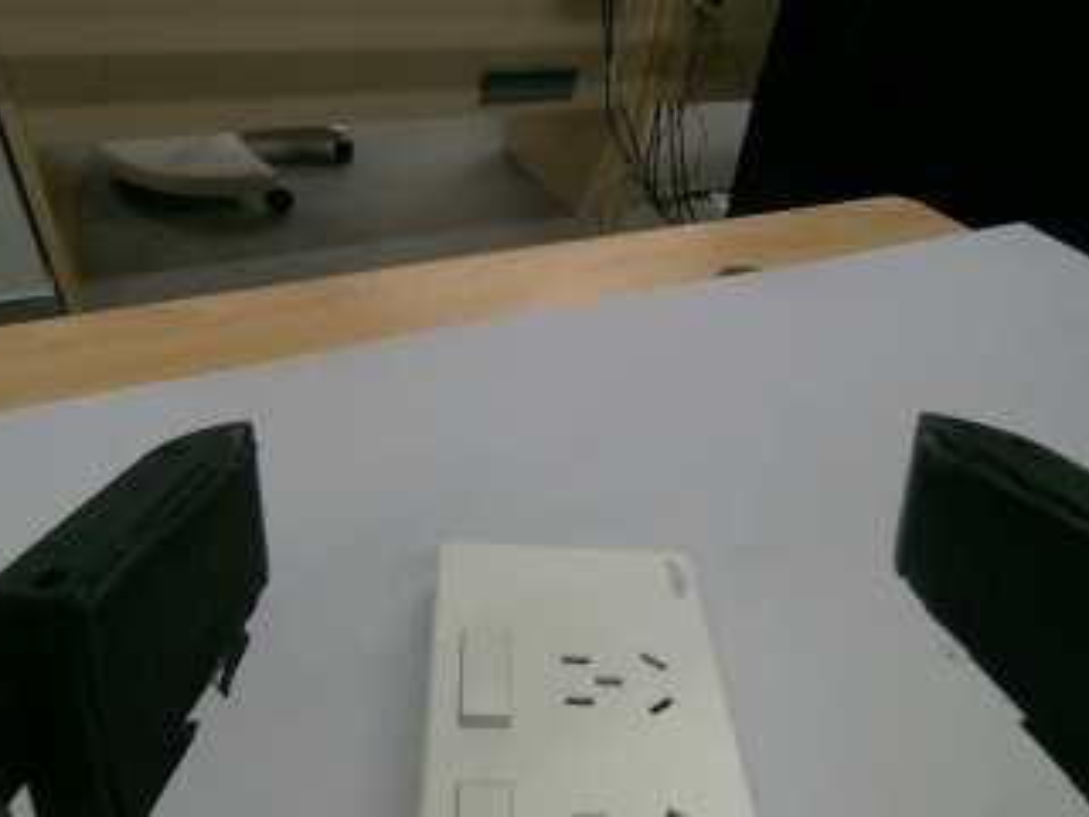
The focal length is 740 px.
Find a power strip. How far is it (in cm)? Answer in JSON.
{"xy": [580, 730], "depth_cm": 19.9}
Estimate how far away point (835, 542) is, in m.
0.295
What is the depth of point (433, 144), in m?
2.167
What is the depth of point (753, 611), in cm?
26.5
